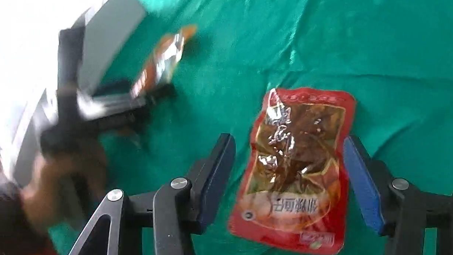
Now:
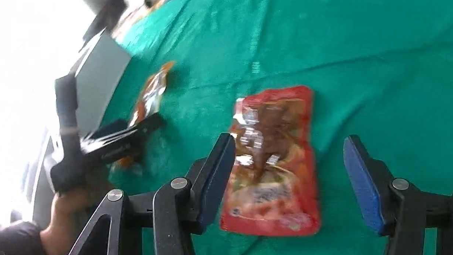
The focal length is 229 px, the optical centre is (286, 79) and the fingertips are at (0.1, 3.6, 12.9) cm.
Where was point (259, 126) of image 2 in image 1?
[291, 127]
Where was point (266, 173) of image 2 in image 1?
[295, 183]
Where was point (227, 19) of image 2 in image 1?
out of view
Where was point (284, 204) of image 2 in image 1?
[308, 219]
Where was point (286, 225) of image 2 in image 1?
[306, 242]
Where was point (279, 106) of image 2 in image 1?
[317, 110]
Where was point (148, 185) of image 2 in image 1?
[147, 160]
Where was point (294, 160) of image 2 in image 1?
[328, 174]
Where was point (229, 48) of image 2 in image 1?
[262, 28]
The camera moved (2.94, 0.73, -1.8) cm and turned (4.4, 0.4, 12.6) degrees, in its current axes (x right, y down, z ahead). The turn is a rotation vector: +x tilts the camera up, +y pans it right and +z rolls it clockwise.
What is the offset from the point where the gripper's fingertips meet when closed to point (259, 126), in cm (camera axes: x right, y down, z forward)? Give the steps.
Match in image 1: (291, 127)
Lens distortion: small
Corrected for the turn = (291, 127) rotated by (-4.4, -0.4, -12.6) degrees = (302, 143)
Parallax in x = 302 − 259 = 43 px
Pixels from centre = 302 − 286 = 16 px
Depth = (focal length × move right − pixels from centre × move ahead) / parallax = (229 × 2.94 − 16 × (-1.8)) / 43 = (673.26 − (-28.8)) / 43 = 702.06 / 43 = 16.3 cm
Right of the camera = (x − centre x) × depth / focal length = (259 − 286) × 16.3 / 229 = -1.9 cm
Down from the camera = (y − centre y) × depth / focal length = (126 − 79) × 16.3 / 229 = 3.3 cm
Offset = (right, down, depth) − fingertips = (-1.9, 3.3, 16.3) − (0.1, 3.6, 12.9) = (-2.0, -0.3, 3.4) cm
Between the fingers? no
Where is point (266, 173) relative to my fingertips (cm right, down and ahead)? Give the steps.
Match in image 1: (295, 183)
Lens distortion: small
Corrected for the turn = (295, 183) rotated by (-4.4, -0.4, -12.6) degrees = (319, 200)
Parallax in x = 319 − 266 = 53 px
Pixels from centre = 319 − 286 = 33 px
Depth = (focal length × move right − pixels from centre × move ahead) / parallax = (229 × 2.94 − 33 × (-1.8)) / 53 = (673.26 − (-59.4)) / 53 = 732.66 / 53 = 13.8 cm
Right of the camera ≈ -1.2 cm
Down from the camera ≈ 6.0 cm
Offset = (right, down, depth) − fingertips = (-1.2, 6.0, 13.8) − (0.1, 3.6, 12.9) = (-1.3, 2.4, 0.9) cm
Between the fingers? no
